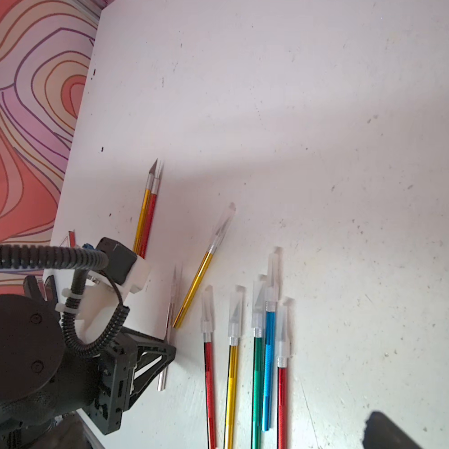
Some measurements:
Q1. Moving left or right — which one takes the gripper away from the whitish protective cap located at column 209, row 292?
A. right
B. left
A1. A

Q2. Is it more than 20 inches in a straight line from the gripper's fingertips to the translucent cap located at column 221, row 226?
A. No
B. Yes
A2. A

